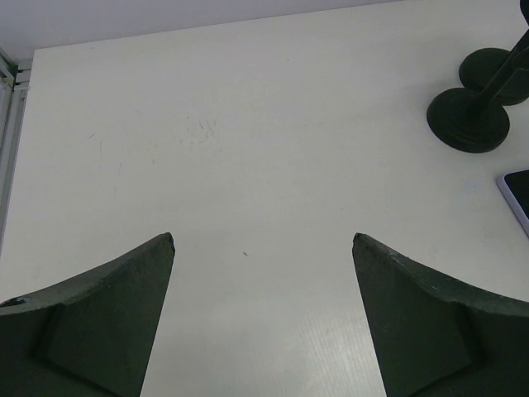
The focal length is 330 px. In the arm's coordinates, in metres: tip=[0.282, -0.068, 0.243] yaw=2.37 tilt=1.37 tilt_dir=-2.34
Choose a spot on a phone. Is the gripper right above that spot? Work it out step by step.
Phone: at (513, 184)
Spot straight below the gripper: (266, 317)
Offset right in the picture ≈ 0.319 m
Offset up in the picture ≈ 0.161 m
Picture right, in the arm's axes = (cos(yaw), sin(yaw)) = (cos(2.37), sin(2.37)) = (-0.717, 0.697)
Picture up, in the arm's axes = (-sin(yaw), cos(yaw)) = (-0.697, -0.717)
Move = offset right * picture right + offset up * picture up = 0.319 * (-0.717, 0.697) + 0.161 * (-0.697, -0.717) = (-0.341, 0.107) m
Goal = tip + move = (0.282, -0.068) + (-0.341, 0.107) = (-0.059, 0.039) m
Distance to move = sqrt((-0.341)^2 + 0.107^2) = 0.357 m
Lined up (within 0.02 m)? 0.357 >= 0.02, so no
